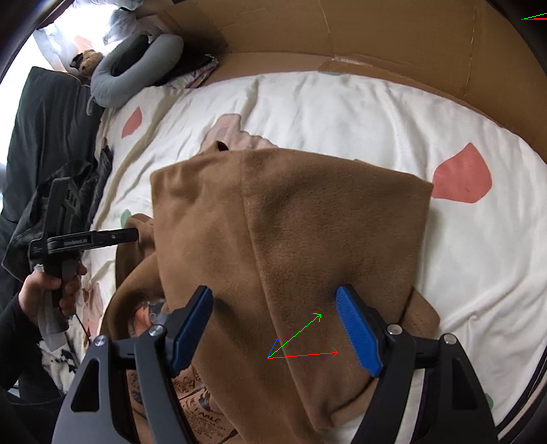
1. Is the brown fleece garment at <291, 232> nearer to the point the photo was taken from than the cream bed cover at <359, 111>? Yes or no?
yes
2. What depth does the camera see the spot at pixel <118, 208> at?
32.9cm
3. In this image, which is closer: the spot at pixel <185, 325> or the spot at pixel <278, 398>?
the spot at pixel <185, 325>
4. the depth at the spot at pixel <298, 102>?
21.8cm
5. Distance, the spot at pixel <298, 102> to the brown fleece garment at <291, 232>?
19.0cm
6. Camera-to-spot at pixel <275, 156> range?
11.3cm
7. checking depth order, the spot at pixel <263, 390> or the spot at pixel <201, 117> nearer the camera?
the spot at pixel <263, 390>
